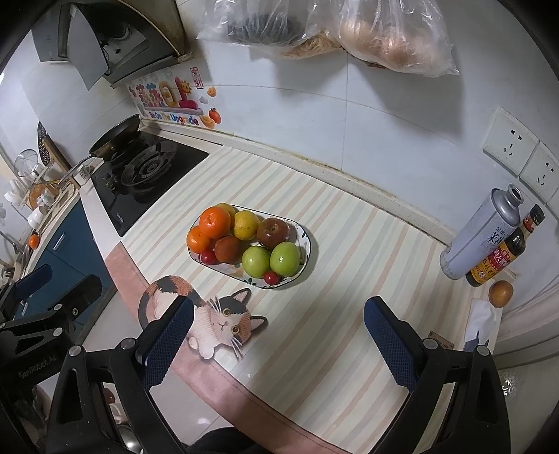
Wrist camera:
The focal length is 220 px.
Question: Is it more than 0.7 m from the camera to the yellow citrus at pixel column 246, row 225? (yes/no)
Answer: no

Question: Can you measure the plate at pixel column 304, row 258 to the brownish apple at pixel column 274, row 232 in metres? No need to be exact.
Answer: 0.08 m

Question: what's the real distance the worktop at pixel column 349, row 314 to the yellow citrus at pixel column 246, row 225
Use metres. No need to be exact.
Answer: 0.26 m

Question: distance camera the plate at pixel column 304, row 258
Use metres. No need to be exact.
Answer: 0.41 m

Question: Does the spot at column 359, row 298 appear closer to the camera than the spot at column 144, row 137 in this picture? (yes/no)
Answer: yes

Question: Compute the depth of the worktop at pixel column 349, row 314 in camera coordinates. Use metres. No need to be exact.
Answer: 0.37 m

